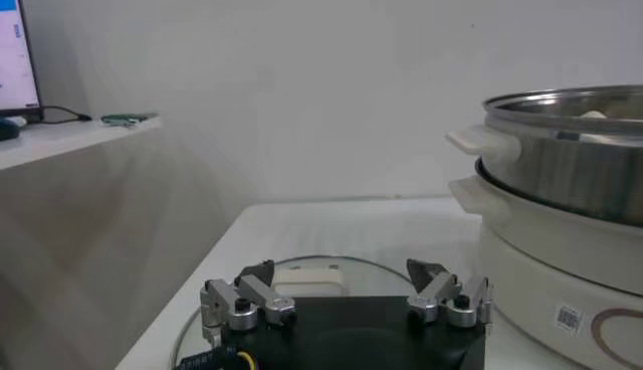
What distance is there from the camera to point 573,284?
0.878ft

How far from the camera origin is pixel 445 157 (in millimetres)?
666

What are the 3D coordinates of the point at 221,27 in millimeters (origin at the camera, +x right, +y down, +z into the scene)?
(-198, -308, 630)

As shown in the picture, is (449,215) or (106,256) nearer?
(449,215)

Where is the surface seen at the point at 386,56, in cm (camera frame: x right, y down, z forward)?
(11.5, -24.6, 61.7)

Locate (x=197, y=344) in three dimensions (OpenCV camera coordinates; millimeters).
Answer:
(-136, 166, 349)

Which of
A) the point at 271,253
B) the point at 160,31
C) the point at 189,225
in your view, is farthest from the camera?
the point at 189,225

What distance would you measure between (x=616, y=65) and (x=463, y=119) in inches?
10.67

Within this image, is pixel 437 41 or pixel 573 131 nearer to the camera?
pixel 573 131

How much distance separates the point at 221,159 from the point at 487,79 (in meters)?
0.56

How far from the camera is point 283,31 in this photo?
621mm

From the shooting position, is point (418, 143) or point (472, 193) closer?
point (472, 193)

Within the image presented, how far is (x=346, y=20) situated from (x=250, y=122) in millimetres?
270

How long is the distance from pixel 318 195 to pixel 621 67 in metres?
0.60

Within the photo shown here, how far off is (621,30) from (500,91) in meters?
0.21

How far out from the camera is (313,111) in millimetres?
664

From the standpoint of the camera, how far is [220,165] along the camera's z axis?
72.1 cm

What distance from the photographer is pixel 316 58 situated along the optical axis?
0.63m

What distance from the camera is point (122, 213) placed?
783mm

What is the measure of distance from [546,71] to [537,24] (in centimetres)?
8.4

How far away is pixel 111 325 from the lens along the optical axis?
903 millimetres

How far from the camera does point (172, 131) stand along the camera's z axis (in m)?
0.71

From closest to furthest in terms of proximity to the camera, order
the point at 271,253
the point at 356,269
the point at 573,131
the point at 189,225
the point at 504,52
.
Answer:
the point at 573,131 → the point at 356,269 → the point at 271,253 → the point at 504,52 → the point at 189,225
